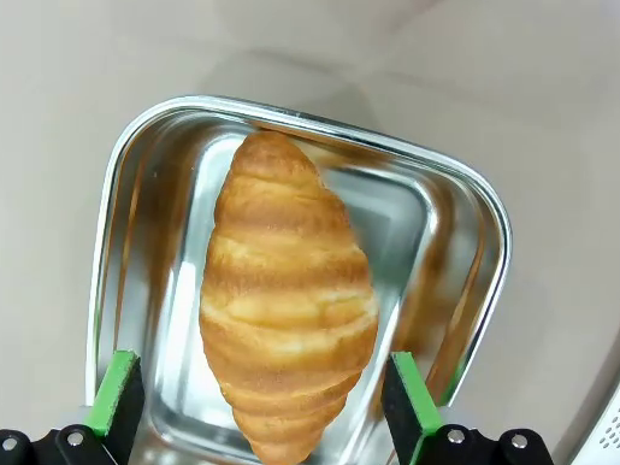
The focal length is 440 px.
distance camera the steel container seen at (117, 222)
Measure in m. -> 0.138 m
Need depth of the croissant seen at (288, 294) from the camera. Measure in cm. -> 14.2 cm
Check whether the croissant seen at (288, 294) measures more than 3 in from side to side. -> no
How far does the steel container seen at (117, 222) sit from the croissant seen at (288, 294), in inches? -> 2.4 in
